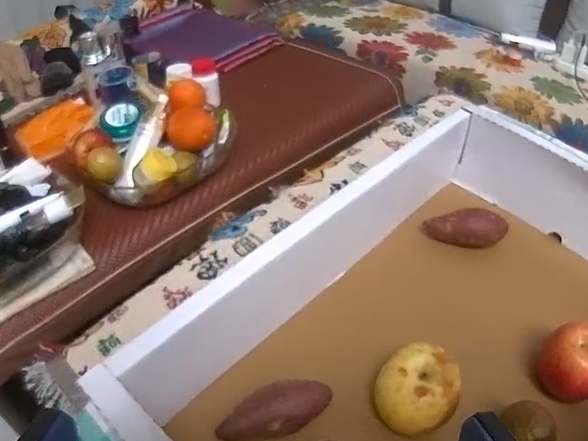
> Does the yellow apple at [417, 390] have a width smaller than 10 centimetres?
Yep.
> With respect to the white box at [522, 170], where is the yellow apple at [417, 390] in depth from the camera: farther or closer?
Closer.
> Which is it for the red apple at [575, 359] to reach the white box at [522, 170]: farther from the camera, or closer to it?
Farther.
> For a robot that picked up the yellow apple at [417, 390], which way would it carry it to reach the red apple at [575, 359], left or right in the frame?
Right.
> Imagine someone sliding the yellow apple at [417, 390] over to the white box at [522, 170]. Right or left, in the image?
Right.
